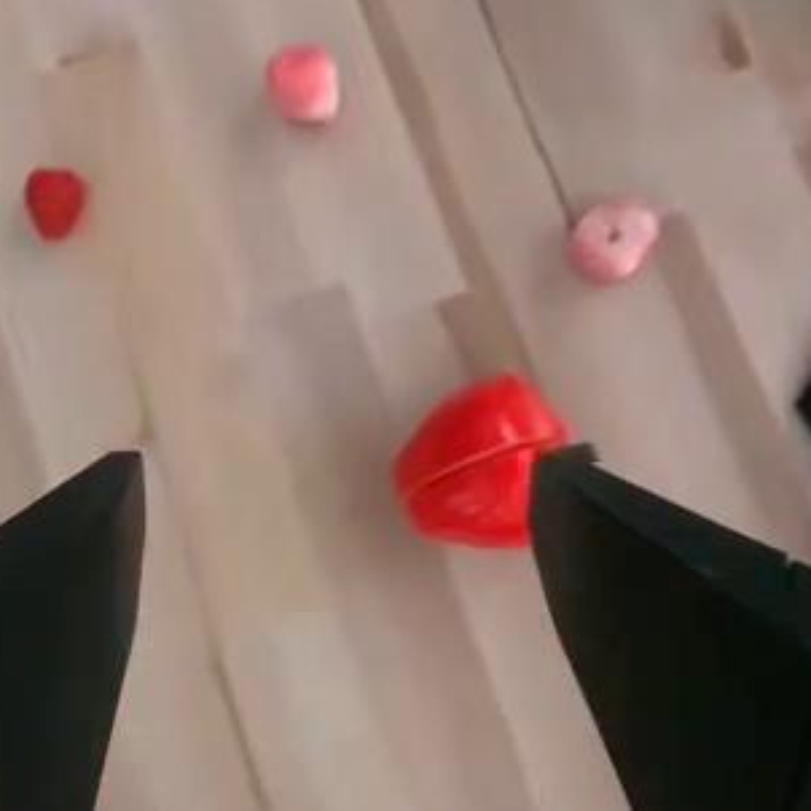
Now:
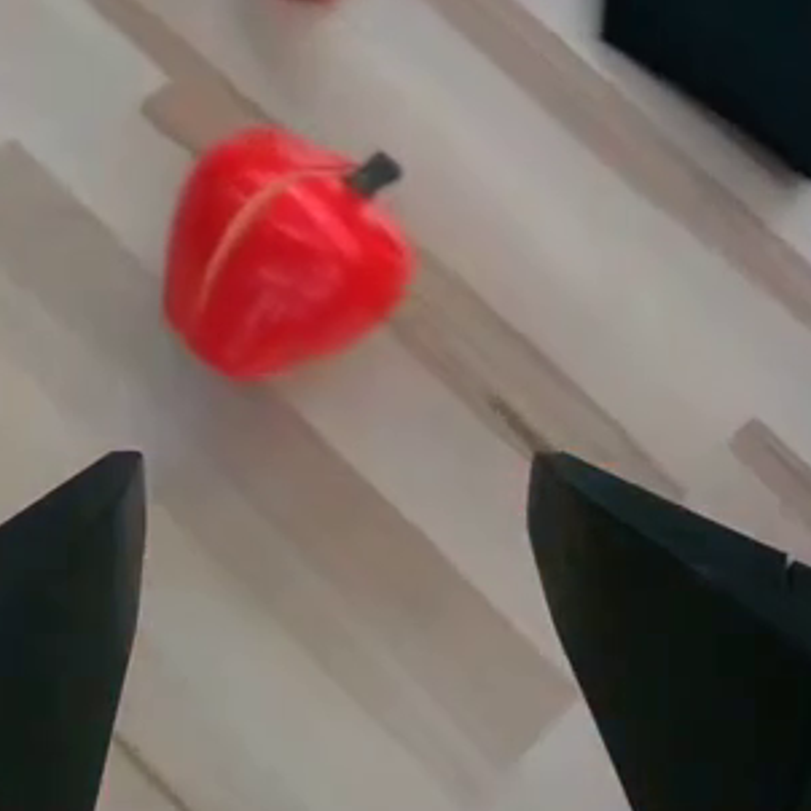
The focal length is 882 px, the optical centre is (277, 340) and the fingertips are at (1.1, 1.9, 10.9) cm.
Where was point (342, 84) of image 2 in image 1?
[586, 349]
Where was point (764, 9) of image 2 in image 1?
out of view
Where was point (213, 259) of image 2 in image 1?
[448, 467]
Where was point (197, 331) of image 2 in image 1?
[412, 496]
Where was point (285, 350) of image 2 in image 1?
[463, 534]
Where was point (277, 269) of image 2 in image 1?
[486, 492]
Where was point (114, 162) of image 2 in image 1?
[401, 329]
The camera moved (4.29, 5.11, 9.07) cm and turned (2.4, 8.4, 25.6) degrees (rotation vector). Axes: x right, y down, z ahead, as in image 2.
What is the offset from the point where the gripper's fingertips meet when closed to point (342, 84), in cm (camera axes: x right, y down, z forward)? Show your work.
Match in image 1: (586, 349)
Lens distortion: small
With the camera's turn undone = (586, 349) rotated by (-2.4, -8.4, -25.6) degrees = (433, 282)
Disparity in y = 282 - 84 = 198 px
Pixels from centre = 282 - 340 = -58 px
Depth = (focal length · move down - pixels from centre · move ahead) / disparity = (882 · 5.11 - (-58) · 9.07) / 198 = (4507.02 - (-526.06)) / 198 = 5033.08 / 198 = 25.4 cm
Right of the camera = (x - centre x) · depth / focal length = (342 - 277) · 25.4 / 882 = 1.9 cm
Down from the camera = (y - centre y) · depth / focal length = (84 - 340) · 25.4 / 882 = -7.4 cm
From the fingertips = (right, down, depth) - fingertips = (1.9, -7.4, 25.4) - (1.1, 1.9, 10.9) = (0.8, -9.3, 14.5) cm
Would closing now pinch that exact spot? no
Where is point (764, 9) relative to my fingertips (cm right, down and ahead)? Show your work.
Match in image 1: out of view, so can't triangulate
Depth by eye ≈ 24.1 cm
Right of the camera ≈ 13.5 cm
Down from the camera ≈ -9.2 cm
From the fingertips = (right, down, depth) - fingertips = (13.5, -9.2, 24.1) - (1.1, 1.9, 10.9) = (12.4, -11.1, 13.2) cm
Would closing now pinch that exact spot? no
